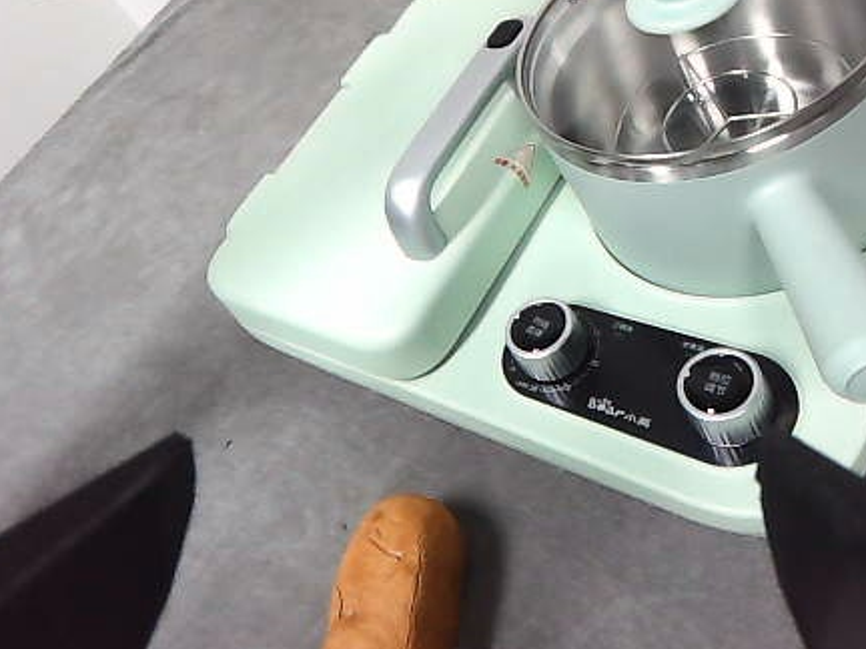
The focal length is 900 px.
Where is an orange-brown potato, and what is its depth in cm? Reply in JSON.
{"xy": [391, 601], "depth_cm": 37.7}
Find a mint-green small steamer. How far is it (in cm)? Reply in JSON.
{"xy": [722, 237], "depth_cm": 35.5}
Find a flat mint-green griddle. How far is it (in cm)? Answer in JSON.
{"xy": [341, 247], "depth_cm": 46.4}
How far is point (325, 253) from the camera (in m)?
0.467
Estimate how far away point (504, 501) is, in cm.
43.8
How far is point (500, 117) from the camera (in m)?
0.457
